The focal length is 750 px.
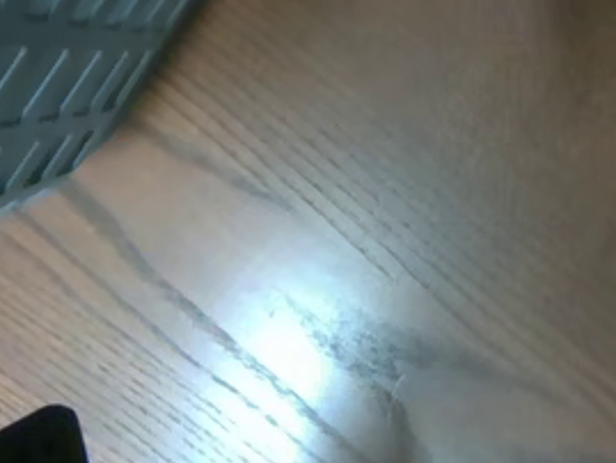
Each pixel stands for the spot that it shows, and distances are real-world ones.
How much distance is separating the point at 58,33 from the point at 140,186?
0.127 metres

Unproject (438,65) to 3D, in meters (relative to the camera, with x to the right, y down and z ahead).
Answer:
(0.056, -0.071, 0.313)

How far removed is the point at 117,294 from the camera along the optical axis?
36.4cm

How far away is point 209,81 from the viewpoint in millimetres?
338

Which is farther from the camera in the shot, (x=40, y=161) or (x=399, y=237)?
(x=399, y=237)

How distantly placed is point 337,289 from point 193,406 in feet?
0.291

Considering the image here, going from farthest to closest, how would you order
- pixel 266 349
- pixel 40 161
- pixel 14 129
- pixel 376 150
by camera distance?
pixel 266 349, pixel 376 150, pixel 40 161, pixel 14 129

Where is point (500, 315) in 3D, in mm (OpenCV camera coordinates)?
(86, 37, 323)

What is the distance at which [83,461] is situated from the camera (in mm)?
107

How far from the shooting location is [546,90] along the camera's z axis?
11.95 inches

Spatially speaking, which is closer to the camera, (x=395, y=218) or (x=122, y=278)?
(x=395, y=218)

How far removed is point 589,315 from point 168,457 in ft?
0.677

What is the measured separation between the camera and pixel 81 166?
0.358 m

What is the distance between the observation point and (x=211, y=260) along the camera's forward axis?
350mm

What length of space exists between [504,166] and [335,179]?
0.245ft

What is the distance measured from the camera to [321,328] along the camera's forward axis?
0.343m

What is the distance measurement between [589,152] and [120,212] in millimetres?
212

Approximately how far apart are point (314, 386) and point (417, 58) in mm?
155

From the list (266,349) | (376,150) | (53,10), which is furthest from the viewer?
(266,349)

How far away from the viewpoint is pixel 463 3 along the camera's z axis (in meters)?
0.306

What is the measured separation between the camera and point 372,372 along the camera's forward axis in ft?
1.119

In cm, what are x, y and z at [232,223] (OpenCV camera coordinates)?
(-3.2, -0.4, 34.5)

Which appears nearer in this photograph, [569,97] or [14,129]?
[14,129]
